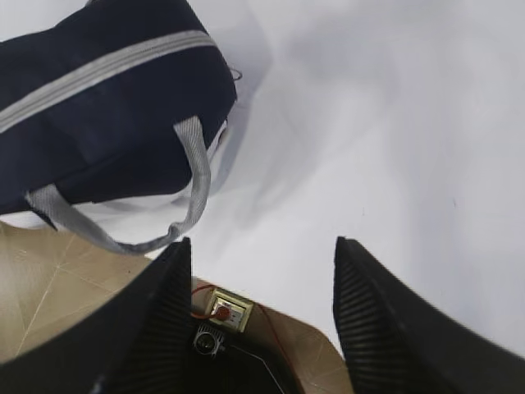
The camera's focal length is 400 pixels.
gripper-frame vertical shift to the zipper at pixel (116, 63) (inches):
up: 1.3
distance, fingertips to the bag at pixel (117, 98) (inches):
7.9
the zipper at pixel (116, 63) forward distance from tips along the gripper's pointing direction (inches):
7.3
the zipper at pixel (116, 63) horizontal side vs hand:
left
